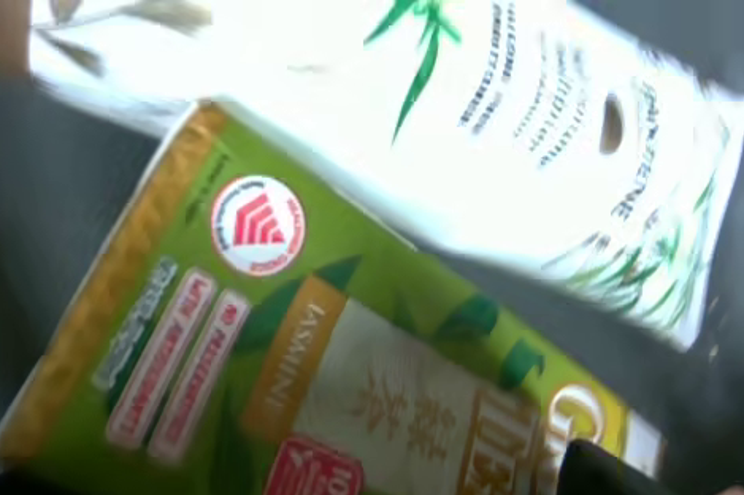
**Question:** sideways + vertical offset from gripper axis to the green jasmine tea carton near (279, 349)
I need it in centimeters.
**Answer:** Adjust 0.4 cm to the left and 3.0 cm up.

